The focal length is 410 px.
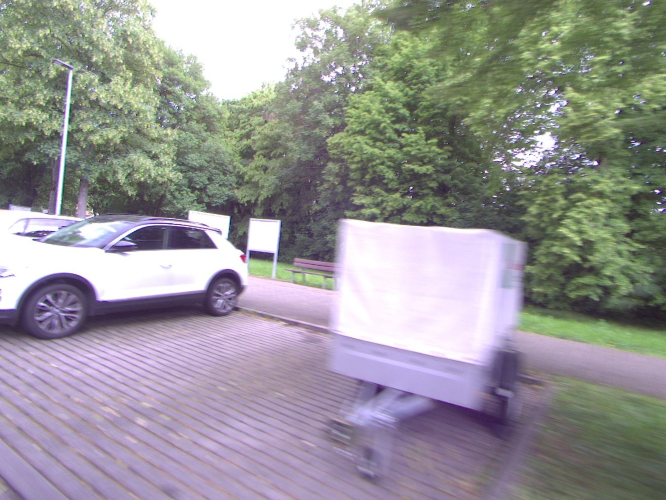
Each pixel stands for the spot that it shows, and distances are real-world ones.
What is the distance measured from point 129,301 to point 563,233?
11275 mm

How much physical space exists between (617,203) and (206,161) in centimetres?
2711

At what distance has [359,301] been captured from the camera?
3.13 m

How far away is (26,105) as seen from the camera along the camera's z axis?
2155 cm

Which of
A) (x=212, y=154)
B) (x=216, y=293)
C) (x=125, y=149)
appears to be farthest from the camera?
(x=212, y=154)

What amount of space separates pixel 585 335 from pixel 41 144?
2765 cm

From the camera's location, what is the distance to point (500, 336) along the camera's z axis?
3.32m

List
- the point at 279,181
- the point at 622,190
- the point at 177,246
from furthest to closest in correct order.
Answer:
the point at 279,181, the point at 622,190, the point at 177,246

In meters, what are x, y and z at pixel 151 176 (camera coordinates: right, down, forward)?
(-10.17, -3.96, 23.87)

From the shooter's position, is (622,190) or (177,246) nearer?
(177,246)

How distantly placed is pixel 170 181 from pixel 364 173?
16315 millimetres

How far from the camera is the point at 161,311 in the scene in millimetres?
7273

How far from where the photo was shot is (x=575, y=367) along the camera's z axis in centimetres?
561

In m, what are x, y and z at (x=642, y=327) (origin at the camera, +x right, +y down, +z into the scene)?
(10.36, 2.50, 13.10)

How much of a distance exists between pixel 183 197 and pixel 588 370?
1076 inches

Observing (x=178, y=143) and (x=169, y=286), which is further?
(x=178, y=143)

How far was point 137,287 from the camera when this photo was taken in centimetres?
597

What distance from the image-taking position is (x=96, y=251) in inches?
219

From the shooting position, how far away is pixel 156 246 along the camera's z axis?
651 centimetres

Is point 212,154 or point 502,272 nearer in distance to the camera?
point 502,272

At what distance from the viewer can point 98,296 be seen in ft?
18.1

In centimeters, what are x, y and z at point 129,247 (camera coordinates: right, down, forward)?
(-278, -3, 580)

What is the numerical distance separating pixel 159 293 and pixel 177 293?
11.6 inches
